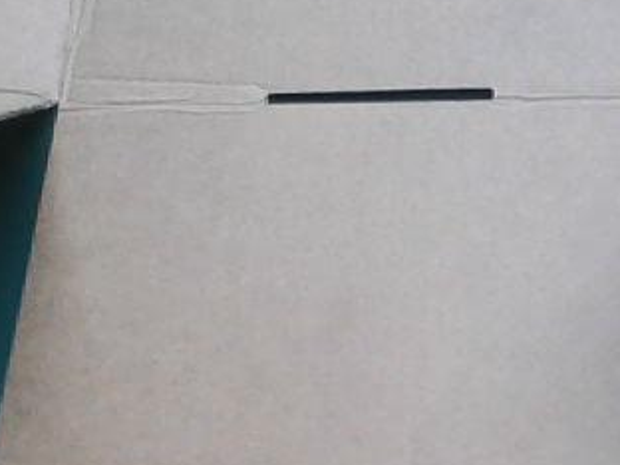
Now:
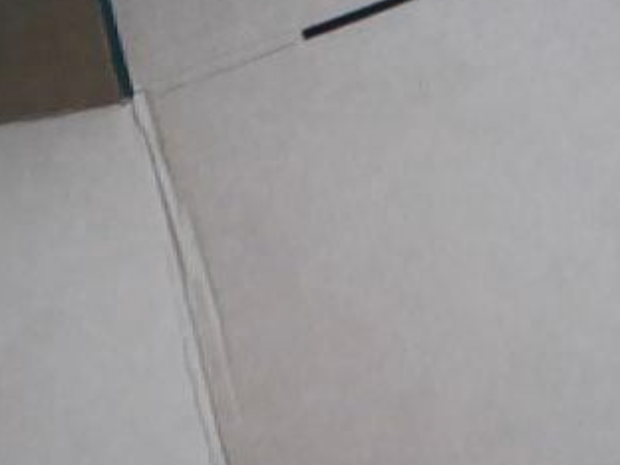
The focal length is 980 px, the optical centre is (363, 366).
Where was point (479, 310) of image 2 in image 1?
out of view
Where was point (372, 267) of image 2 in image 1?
out of view
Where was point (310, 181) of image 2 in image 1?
out of view
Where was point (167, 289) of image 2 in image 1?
out of view
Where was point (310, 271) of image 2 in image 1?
out of view
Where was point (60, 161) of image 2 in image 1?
out of view
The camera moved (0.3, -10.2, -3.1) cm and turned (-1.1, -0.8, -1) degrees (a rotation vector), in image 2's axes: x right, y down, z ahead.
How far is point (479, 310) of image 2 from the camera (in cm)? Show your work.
Same point in image 1: out of view, so can't triangulate
Depth ≈ 28.1 cm
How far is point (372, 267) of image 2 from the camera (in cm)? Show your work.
Same point in image 1: out of view, so can't triangulate
Depth ≈ 29.1 cm
